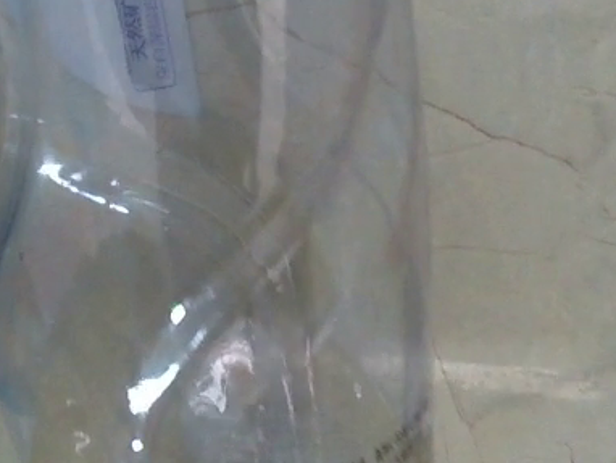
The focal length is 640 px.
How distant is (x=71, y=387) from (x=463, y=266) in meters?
0.070

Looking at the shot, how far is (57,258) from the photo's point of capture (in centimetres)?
10.3

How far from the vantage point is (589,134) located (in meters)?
0.108

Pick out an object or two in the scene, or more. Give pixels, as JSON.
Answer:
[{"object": "clear bottle", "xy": [229, 373]}]

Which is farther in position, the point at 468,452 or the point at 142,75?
the point at 468,452

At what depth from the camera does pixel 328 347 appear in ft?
0.361

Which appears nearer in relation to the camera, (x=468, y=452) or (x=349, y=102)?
(x=349, y=102)

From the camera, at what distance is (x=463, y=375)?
120 millimetres

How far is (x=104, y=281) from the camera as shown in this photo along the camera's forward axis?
0.337 feet

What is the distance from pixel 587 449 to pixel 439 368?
37mm

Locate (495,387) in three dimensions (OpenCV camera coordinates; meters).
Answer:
(0.036, 0.030, 0.122)

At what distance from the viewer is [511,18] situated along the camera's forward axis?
102 millimetres

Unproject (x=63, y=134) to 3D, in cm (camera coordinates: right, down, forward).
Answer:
(-4.0, -1.6, 10.1)

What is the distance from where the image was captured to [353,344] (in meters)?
0.112

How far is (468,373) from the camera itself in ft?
0.395

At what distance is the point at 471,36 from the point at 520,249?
3.7 cm

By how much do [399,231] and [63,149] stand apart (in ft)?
0.189
